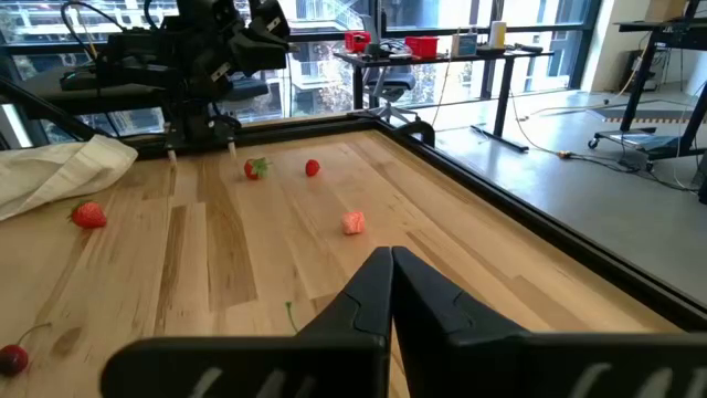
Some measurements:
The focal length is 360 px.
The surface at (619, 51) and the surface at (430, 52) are 3.30 metres apart.
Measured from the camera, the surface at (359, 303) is 0.07 metres away.
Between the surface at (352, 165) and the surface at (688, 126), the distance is 3.16 metres.
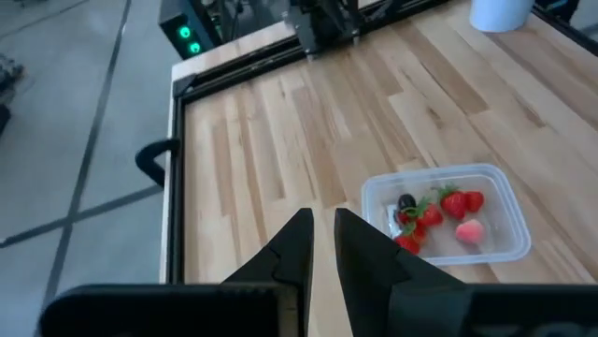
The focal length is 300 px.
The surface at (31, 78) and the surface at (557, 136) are 4.51 metres apart.
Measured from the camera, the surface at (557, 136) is 0.42 metres away.
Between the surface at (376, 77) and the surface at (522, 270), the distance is 0.40 metres.
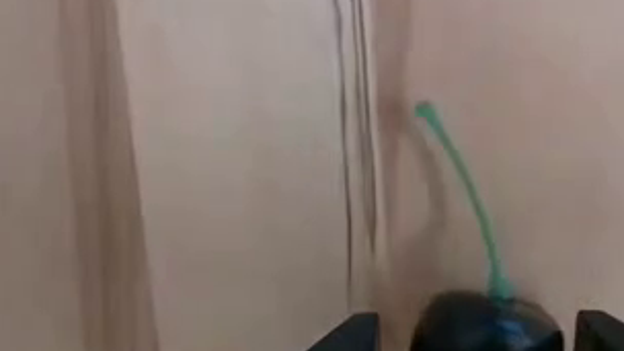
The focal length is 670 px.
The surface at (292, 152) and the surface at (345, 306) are 0.03 metres apart.
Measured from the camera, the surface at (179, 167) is 0.12 metres away.
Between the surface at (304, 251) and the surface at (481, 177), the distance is 0.03 metres.
